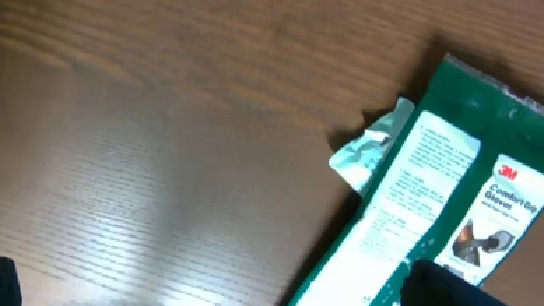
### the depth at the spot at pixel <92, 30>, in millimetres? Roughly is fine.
Around 341 millimetres.

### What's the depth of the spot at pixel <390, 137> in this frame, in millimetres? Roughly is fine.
Around 374 millimetres.

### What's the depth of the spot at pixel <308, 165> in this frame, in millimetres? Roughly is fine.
Around 393 millimetres.

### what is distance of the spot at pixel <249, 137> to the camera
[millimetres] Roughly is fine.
Around 380 millimetres.

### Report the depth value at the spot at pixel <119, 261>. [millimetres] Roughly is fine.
Around 386 millimetres.

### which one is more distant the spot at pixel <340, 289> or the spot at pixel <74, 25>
The spot at pixel <340, 289>.

